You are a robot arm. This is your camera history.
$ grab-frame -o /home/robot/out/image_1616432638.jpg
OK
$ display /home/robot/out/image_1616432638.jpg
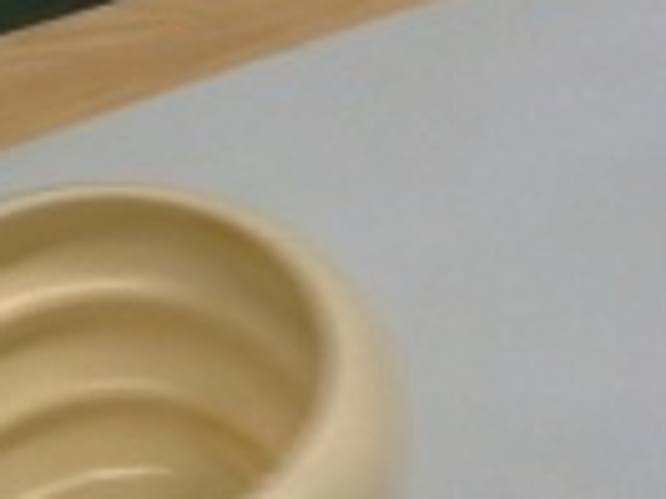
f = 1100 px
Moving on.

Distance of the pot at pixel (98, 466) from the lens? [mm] 255
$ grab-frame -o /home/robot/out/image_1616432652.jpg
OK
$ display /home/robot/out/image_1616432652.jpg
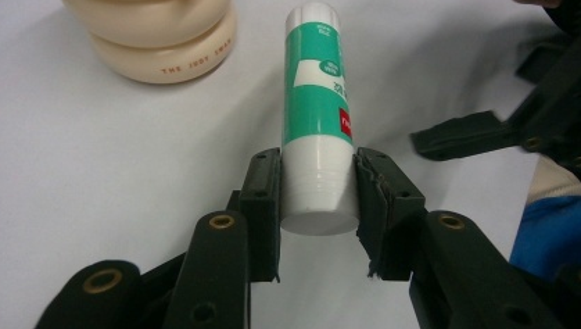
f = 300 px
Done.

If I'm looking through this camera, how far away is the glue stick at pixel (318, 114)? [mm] 87
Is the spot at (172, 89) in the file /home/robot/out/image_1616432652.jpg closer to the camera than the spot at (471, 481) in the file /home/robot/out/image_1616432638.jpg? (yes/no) yes
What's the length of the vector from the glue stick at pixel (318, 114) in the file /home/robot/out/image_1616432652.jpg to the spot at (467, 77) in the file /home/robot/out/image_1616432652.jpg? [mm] 219
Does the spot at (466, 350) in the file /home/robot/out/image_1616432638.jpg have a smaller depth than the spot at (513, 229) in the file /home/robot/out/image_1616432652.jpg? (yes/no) no
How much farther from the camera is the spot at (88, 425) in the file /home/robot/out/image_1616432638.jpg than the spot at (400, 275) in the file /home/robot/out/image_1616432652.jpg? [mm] 172
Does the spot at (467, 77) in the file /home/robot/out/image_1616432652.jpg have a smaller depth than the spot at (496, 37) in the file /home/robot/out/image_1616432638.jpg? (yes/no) yes
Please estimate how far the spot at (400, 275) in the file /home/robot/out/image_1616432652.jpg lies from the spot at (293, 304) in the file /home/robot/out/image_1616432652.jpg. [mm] 101
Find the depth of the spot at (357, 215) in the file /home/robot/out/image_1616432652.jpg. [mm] 82
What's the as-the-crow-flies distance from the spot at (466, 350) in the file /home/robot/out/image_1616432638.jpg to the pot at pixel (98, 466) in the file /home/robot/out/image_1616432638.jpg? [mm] 119
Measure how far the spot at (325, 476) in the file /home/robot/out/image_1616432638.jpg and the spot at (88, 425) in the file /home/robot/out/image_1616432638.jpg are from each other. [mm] 93
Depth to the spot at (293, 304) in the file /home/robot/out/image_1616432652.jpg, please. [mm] 162
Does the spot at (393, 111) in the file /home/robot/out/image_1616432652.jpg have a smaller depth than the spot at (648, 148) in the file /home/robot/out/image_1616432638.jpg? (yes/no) yes
